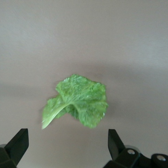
> Robot, is the lettuce near (79,103) under 10 cm from your finger tips?
no
